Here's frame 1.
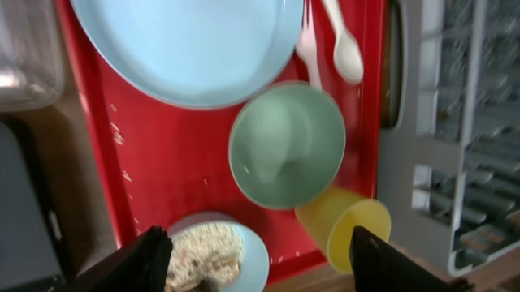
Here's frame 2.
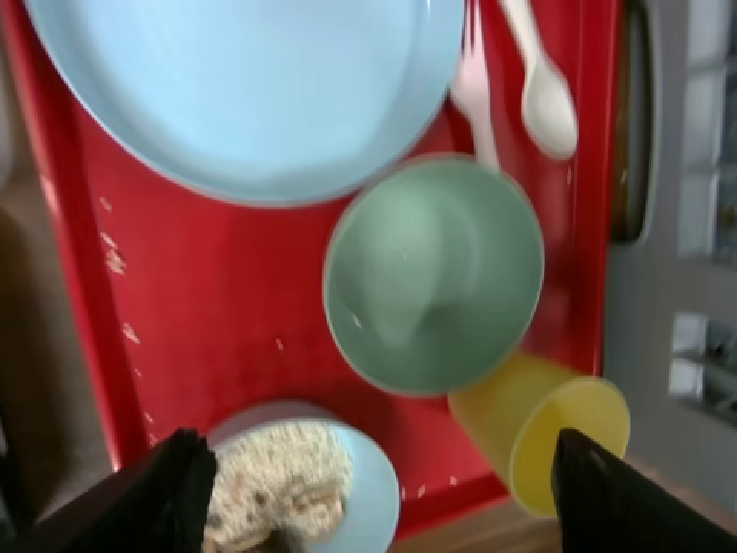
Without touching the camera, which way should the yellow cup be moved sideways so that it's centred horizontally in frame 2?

Left.

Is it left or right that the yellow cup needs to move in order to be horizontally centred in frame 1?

Left.

